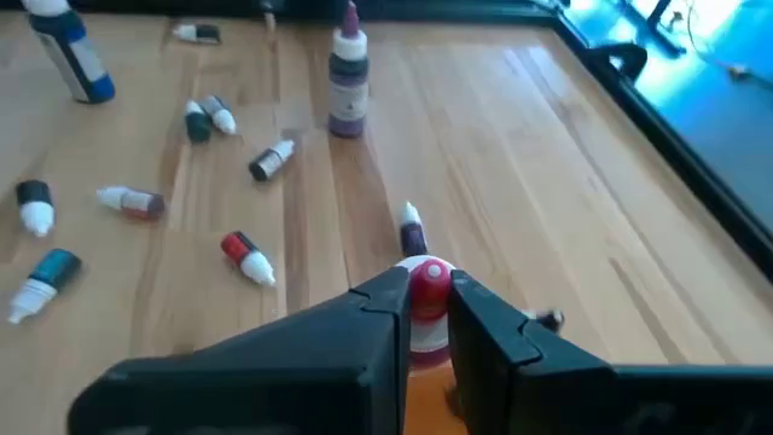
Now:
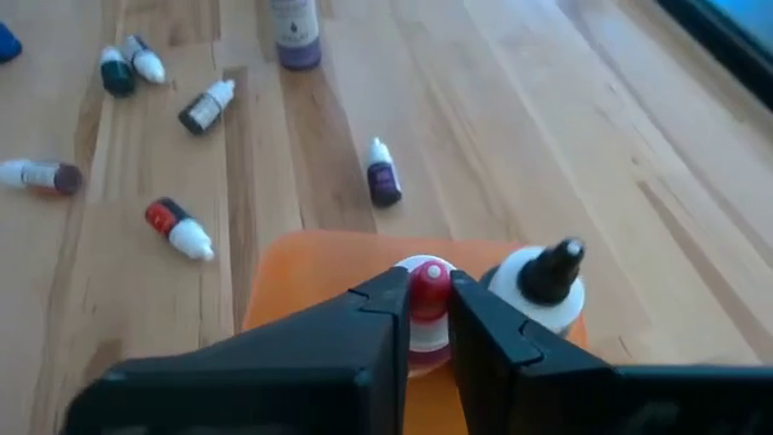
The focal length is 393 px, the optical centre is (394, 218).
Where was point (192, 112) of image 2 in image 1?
[261, 164]
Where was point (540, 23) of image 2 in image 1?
[539, 123]
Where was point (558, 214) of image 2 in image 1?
[548, 279]
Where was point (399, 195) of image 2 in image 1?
[425, 250]
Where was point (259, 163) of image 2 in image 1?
[310, 211]
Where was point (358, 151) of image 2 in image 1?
[391, 211]
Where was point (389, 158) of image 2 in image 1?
[419, 220]
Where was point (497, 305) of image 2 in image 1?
on the gripper
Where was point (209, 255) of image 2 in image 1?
[271, 282]
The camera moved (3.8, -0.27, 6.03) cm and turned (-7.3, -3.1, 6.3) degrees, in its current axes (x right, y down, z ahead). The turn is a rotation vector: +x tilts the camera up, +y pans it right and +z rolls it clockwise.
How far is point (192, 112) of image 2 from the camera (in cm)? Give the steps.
In image 1: (261, 164)
Lens distortion: small
Corrected for the turn = (261, 164) rotated by (7.3, 3.1, -6.3) degrees = (274, 127)
Disparity in x = 274 - 192 = 82 px
Pixels from centre = 274 - 394 = -120 px
Depth = (focal length * move right - pixels from centre * move ahead) / disparity = (393 * 3.8 - (-120) * 6.03) / 82 = (1493.4 - (-723.6)) / 82 = 2217 / 82 = 27.0 cm
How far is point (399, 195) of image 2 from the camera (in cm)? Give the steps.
In image 1: (425, 250)
Lens distortion: small
Corrected for the turn = (425, 250) rotated by (7.3, 3.1, -6.3) degrees = (447, 195)
Disparity in x = 447 - 399 = 48 px
Pixels from centre = 447 - 394 = 53 px
Depth = (focal length * move right - pixels from centre * move ahead) / disparity = (393 * 3.8 - 53 * 6.03) / 48 = (1493.4 - 319.59) / 48 = 1173.81 / 48 = 24.5 cm
